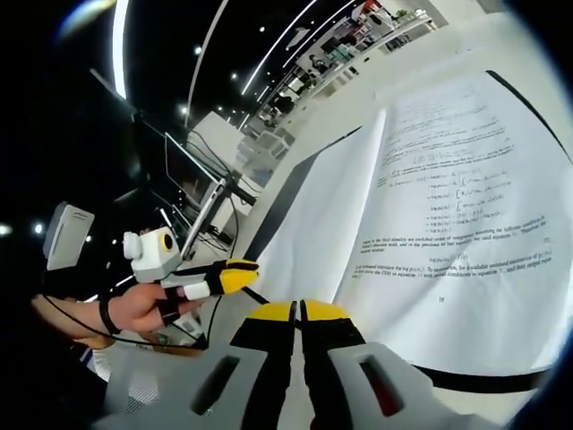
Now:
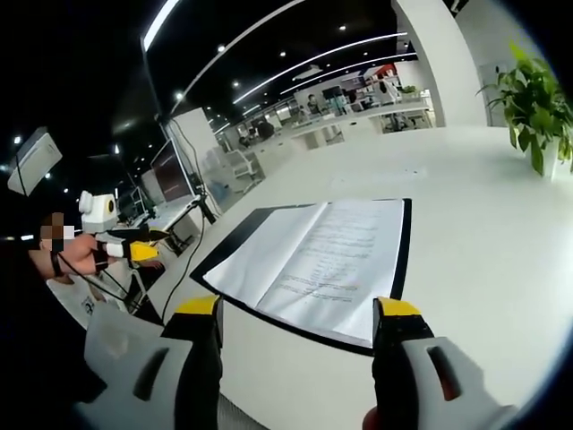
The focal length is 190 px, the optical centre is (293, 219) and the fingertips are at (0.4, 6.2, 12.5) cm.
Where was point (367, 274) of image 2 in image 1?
[539, 182]
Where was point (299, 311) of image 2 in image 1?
[433, 327]
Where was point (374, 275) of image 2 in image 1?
[551, 181]
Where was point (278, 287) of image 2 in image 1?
[363, 273]
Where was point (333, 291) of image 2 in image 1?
[497, 247]
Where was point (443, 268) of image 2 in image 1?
out of view
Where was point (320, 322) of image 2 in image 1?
[502, 345]
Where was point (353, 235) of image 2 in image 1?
[459, 125]
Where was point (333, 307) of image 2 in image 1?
[518, 292]
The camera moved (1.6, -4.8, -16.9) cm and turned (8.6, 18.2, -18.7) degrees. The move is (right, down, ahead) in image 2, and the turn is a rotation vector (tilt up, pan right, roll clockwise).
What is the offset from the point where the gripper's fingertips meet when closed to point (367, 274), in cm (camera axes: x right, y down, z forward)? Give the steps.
In image 1: (539, 182)
Lens distortion: too large to triangulate
Estimated depth ≈ 23.9 cm
Right of the camera ≈ 10.2 cm
Down from the camera ≈ 7.6 cm
From the fingertips = (right, down, depth) − fingertips = (10.2, 7.6, 23.9) − (0.4, 6.2, 12.5) = (9.8, 1.4, 11.4) cm
If I closed now, would that point be between the fingertips? no
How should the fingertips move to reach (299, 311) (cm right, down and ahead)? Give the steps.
In image 1: (433, 327)
Lens distortion: too large to triangulate
Estimated depth ≈ 23.3 cm
Right of the camera ≈ 0.8 cm
Down from the camera ≈ 12.4 cm
From the fingertips = (right, down, depth) − fingertips = (0.8, 12.4, 23.3) − (0.4, 6.2, 12.5) = (0.4, 6.2, 10.8) cm
If I closed now, would that point be between the fingertips? no
